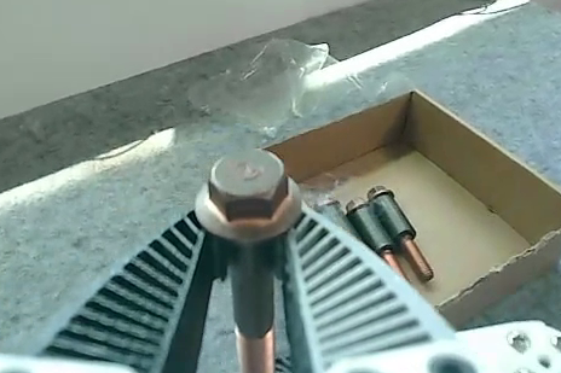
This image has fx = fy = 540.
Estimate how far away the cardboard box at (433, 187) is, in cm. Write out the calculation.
Real span ≈ 16.0 cm
Endpoints: (354, 115), (532, 278)
Span in the image = √((532 − 354)² + (278 − 115)²) = 241 px
Depth = focal length × real span / span in the image = 540 × 16.0 / 241 = 35.9 cm
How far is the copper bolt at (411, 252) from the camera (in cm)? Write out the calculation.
Real span ≈ 3.2 cm
Endpoints: (401, 236), (430, 279)
Span in the image = √((430 − 401)² + (279 − 236)²) = 52 px
Depth = focal length × real span / span in the image = 540 × 3.2 / 52 = 33.2 cm
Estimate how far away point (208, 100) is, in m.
0.505
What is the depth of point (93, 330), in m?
0.089
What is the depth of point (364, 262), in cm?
10.0
